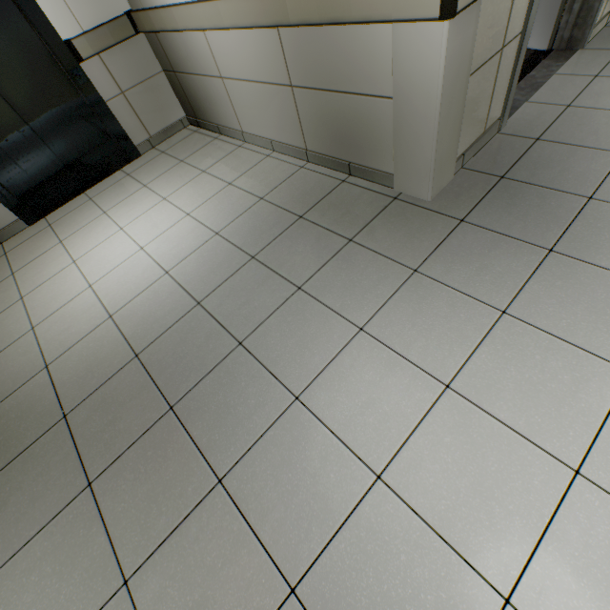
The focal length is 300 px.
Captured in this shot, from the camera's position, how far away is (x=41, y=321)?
7.80 ft

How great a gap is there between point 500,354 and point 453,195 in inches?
47.0

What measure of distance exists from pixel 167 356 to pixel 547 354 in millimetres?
2002

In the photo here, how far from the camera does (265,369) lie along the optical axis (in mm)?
1663

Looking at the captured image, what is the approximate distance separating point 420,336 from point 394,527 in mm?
829

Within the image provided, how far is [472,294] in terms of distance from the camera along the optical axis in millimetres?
1624

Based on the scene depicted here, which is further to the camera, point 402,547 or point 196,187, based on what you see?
point 196,187

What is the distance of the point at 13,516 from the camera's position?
5.00 feet

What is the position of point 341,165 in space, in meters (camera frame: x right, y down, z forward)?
(0.30, -1.15, 2.51)

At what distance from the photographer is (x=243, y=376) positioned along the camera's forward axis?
1668 mm

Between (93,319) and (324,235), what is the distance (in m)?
1.80

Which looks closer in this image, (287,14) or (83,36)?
(287,14)

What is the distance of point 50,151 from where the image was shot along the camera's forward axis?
11.0 feet

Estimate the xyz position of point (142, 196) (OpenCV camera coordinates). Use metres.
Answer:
(-1.70, -1.13, 3.19)

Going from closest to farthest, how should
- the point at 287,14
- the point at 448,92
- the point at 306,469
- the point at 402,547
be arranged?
the point at 402,547 → the point at 306,469 → the point at 448,92 → the point at 287,14

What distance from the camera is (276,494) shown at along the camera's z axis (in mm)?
1301

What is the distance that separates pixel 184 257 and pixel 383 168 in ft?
5.46

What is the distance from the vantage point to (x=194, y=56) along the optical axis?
2.95 m

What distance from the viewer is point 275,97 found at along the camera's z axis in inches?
99.7

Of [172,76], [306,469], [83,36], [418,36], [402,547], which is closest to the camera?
[402,547]

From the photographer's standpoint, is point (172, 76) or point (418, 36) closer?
point (418, 36)

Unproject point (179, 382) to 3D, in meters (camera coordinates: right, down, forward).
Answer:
(-0.72, 0.44, 1.75)

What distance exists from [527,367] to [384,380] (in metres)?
0.62
